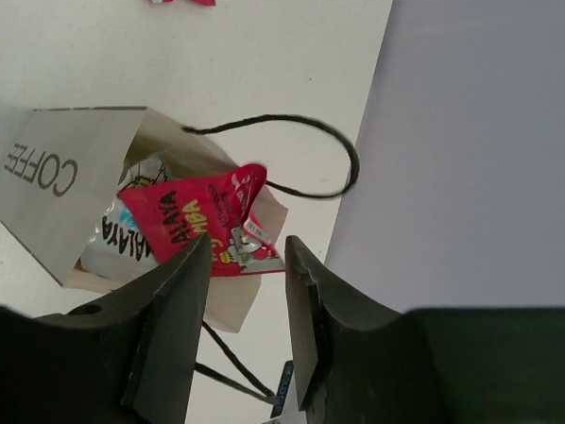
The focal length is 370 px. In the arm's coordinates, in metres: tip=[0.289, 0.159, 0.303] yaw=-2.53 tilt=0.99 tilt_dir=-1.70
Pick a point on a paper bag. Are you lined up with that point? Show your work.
Paper bag: at (58, 176)
Where the gripper would land if lowered vertically: (112, 197)
Gap right in the image ≈ -0.025 m
Gap up in the image ≈ 0.014 m
Image right, in the arm's axes = (cos(yaw), sin(yaw)) = (cos(-2.53), sin(-2.53)) = (-0.819, -0.574)
Image up, in the arm's axes = (-sin(yaw), cos(yaw)) = (0.574, -0.819)
Move = gap right * image right + gap up * image up = -0.025 * (-0.819, -0.574) + 0.014 * (0.574, -0.819) = (0.029, 0.003) m
Target = tip + move = (0.289, 0.159) + (0.029, 0.003) = (0.318, 0.162) m
Length of the move = sqrt(0.029^2 + 0.003^2) = 0.029 m
Lined up (within 0.02 m)? 0.029 >= 0.02, so no
